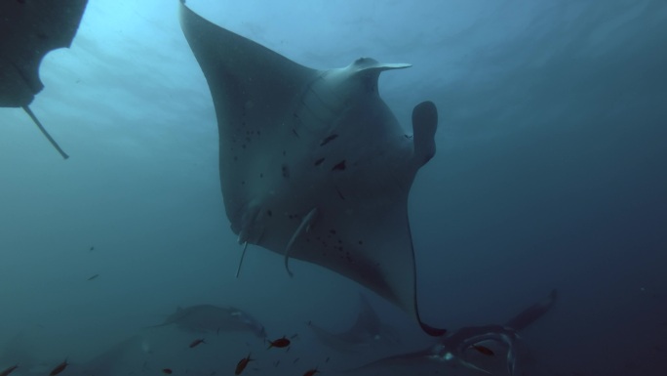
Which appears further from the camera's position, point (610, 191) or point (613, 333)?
point (610, 191)

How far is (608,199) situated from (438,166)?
5532cm

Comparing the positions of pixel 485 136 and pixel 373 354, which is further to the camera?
pixel 485 136

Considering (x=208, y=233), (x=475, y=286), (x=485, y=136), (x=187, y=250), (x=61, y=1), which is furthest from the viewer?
(x=187, y=250)

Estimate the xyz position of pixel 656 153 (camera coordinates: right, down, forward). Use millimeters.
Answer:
(41020, -4331, 46000)

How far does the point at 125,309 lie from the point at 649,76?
66066mm

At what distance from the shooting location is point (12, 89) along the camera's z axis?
289cm

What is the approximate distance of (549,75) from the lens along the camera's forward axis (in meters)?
20.3

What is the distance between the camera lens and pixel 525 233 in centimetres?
7919

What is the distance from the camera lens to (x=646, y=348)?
1445cm

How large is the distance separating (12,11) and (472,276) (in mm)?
66091

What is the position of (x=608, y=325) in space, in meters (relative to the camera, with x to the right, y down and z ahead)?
(14.85, 7.44, 19.61)

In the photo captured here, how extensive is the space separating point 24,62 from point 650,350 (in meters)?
19.8

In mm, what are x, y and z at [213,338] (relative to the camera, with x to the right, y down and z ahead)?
(-8300, 10350, 24984)

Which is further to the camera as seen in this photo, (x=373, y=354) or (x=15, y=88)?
(x=373, y=354)

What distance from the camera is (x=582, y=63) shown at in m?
20.0

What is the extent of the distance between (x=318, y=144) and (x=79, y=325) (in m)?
47.3

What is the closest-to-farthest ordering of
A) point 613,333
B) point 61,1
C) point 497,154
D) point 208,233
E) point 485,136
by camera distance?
point 61,1 < point 613,333 < point 485,136 < point 497,154 < point 208,233

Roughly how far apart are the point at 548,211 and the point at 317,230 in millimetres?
69961

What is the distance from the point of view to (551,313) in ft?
81.9

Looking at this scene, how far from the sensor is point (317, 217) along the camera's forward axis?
373cm

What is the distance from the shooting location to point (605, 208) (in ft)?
246

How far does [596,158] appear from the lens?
141 feet
